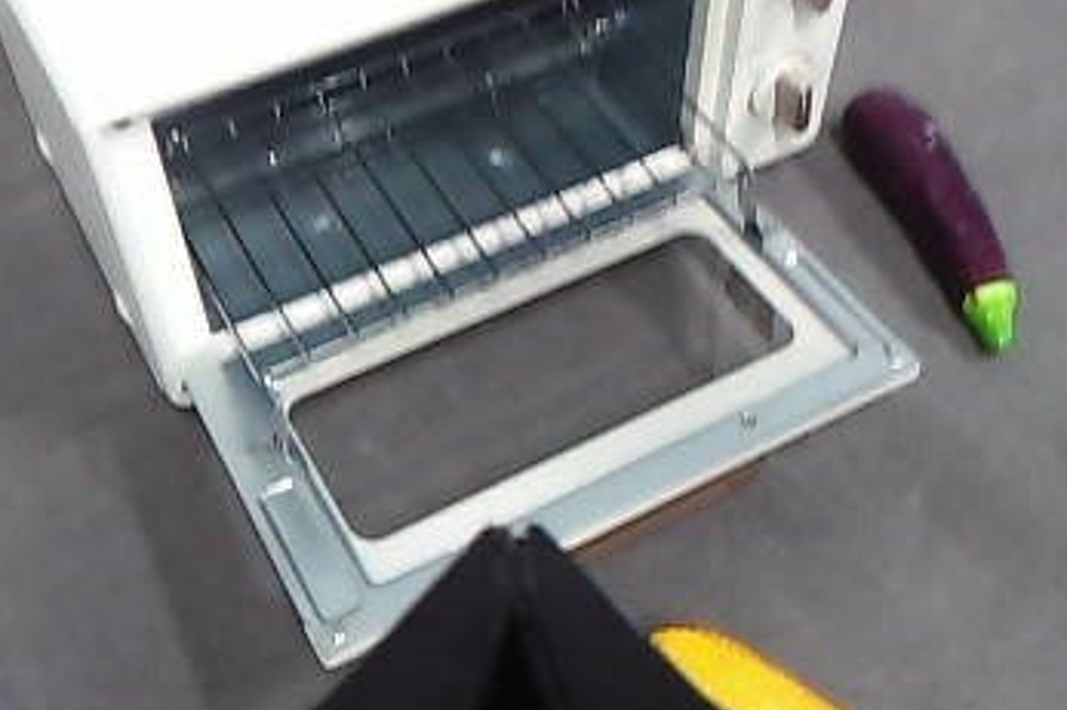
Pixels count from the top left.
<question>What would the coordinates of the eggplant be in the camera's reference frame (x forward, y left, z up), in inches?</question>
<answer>28.2, -7.7, 3.0</answer>
